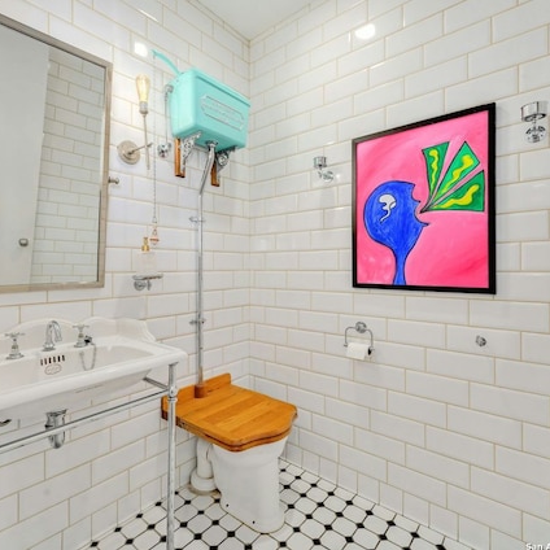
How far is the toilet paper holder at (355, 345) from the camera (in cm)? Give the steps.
Endpoints: (359, 321), (359, 359)
Real size ~ 18.6 cm
Size in pixels = 359 - 321 = 38 px
Focal length ~ 340 px
Depth = focal length * real size / size in pixels = 340 * 18.6 / 38 = 166.4 cm
